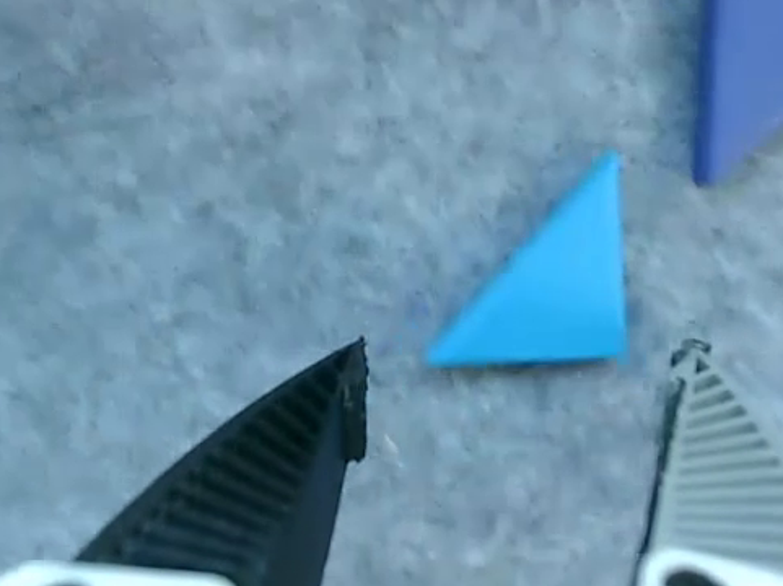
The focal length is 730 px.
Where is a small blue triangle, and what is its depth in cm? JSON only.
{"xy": [551, 308], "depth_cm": 12.8}
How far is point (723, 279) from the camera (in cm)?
12.6
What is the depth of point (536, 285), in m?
0.128
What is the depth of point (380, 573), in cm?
15.3
